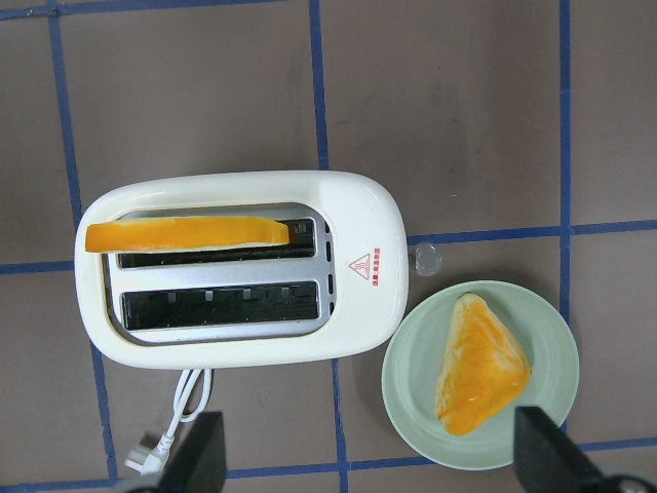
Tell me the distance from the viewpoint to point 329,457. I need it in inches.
20.0 in.
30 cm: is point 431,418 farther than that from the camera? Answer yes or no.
Yes.
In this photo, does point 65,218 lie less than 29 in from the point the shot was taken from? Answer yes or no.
Yes.
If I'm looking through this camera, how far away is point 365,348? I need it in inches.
12.7 in.
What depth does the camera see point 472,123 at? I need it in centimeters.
46.4 cm.
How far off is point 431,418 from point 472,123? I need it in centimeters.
30.3 cm.
